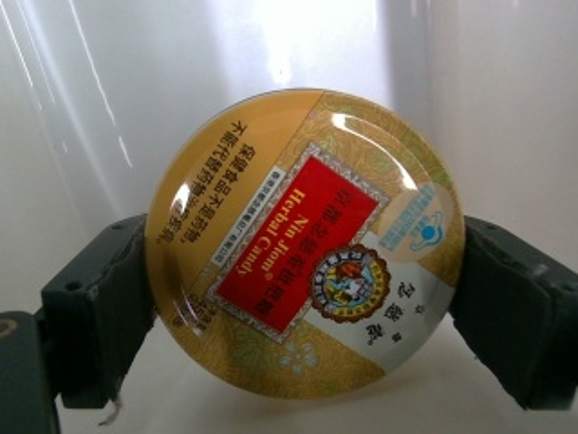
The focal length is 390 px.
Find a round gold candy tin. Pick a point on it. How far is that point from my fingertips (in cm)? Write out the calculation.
Where the fingertips would meet: at (297, 239), depth: about 11.2 cm
Round gold candy tin: at (306, 226), depth: about 8.0 cm
Ahead = object depth - fingertip depth = 8.0 - 11.2 = -3.2 cm
Right of the fingertips: about -0.1 cm
Down from the fingertips: about -0.4 cm
Total distance = sqrt(ahead^2 + right^2 + down^2) = sqrt((-3.2)^2 + (-0.1)^2 + (-0.4)^2) = 3.2 cm
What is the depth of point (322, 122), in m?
0.08
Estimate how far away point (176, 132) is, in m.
0.15
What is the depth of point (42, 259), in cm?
15.7
